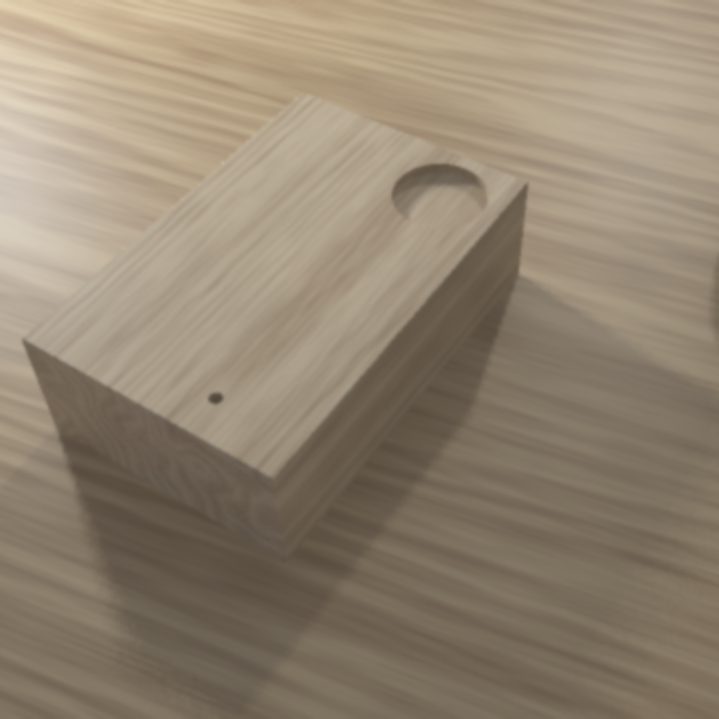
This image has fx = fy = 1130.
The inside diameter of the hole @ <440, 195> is 4.9 cm.
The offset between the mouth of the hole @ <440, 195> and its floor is 0.6 cm.
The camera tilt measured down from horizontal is 50°.
